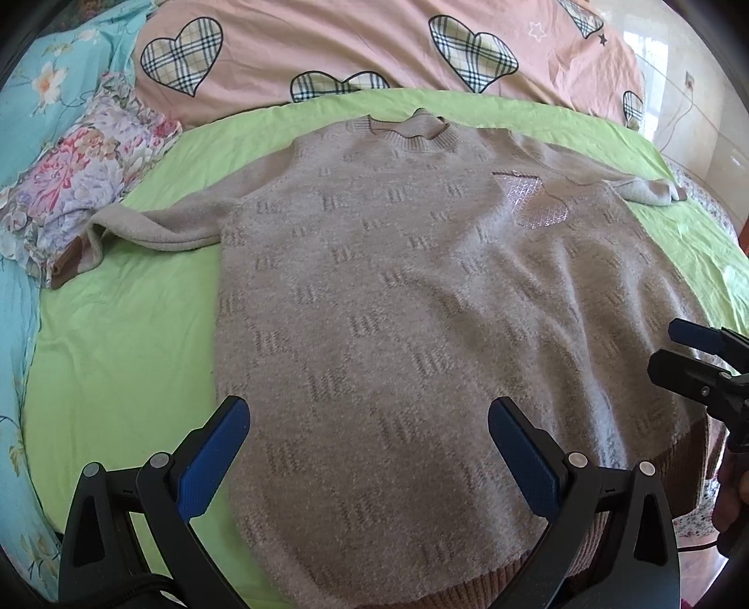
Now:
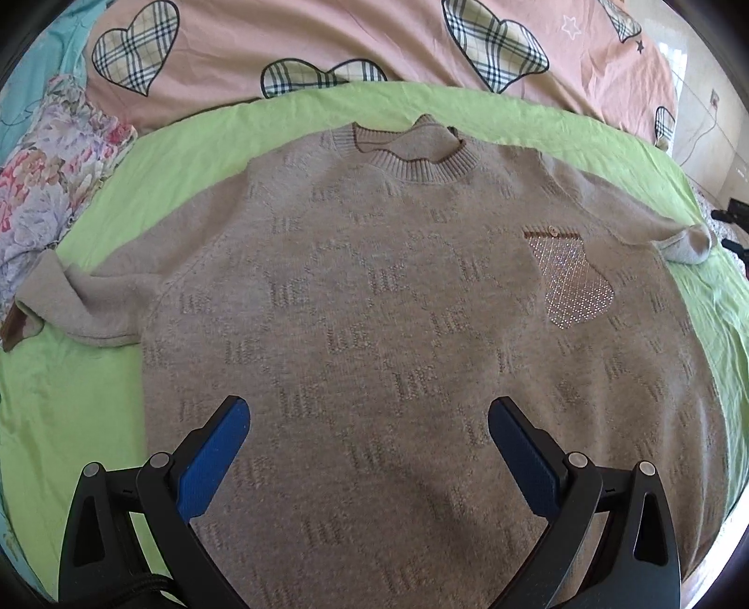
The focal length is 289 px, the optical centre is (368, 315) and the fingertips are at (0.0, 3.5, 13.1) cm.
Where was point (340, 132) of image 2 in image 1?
[359, 121]
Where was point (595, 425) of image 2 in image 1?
[562, 276]
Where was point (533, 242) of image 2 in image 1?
[499, 177]
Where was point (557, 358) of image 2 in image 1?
[525, 242]
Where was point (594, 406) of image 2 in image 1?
[559, 264]
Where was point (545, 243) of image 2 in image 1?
[509, 179]
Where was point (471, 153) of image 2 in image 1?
[454, 132]
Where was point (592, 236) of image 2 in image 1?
[550, 179]
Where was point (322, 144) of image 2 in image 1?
[347, 128]
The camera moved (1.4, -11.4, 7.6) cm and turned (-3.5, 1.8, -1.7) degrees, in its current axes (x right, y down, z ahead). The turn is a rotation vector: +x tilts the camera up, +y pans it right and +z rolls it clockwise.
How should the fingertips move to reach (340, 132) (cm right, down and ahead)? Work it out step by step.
Match in image 1: (359, 121)
Lens distortion: too large to triangulate
Estimated depth ~ 26.3 cm
Right of the camera ~ -3.0 cm
Down from the camera ~ -19.4 cm
From the fingertips = (right, down, depth) - fingertips = (-3.0, -19.4, 26.3) - (0.0, 3.5, 13.1) = (-3.0, -22.9, 13.2) cm
Would the fingertips close on that exact spot? no
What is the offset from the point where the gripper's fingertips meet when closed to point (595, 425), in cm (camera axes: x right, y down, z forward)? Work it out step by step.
Match in image 1: (562, 276)
Lens distortion: too large to triangulate
Estimated depth ~ 13.6 cm
Right of the camera ~ 15.0 cm
Down from the camera ~ 7.3 cm
From the fingertips = (right, down, depth) - fingertips = (15.0, 7.3, 13.6) - (0.0, 3.5, 13.1) = (15.0, 3.8, 0.5) cm
Would the fingertips close on that exact spot? no
